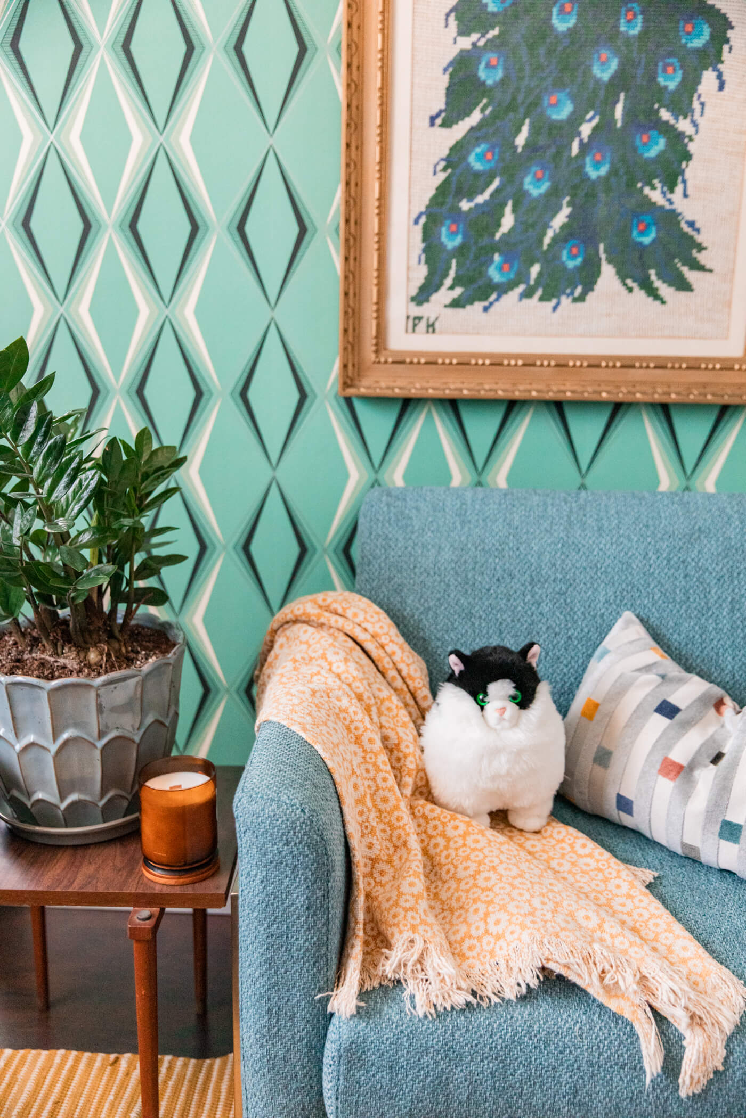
- How far back from the lens is the table leg @ (40, 955)?
- around 1.37 m
- In this image, which is closer: the black and white cat plush or the surface at (474, 394)?
- the black and white cat plush
- the camera and the copper candle jar less than 0.5 m apart? True or false?
- false
- How long would a straight line from the black and white cat plush @ (495, 738) to the table leg @ (40, 955) be?
- around 0.66 m
- please estimate depth for the surface at (649, 48)
- around 1.37 m
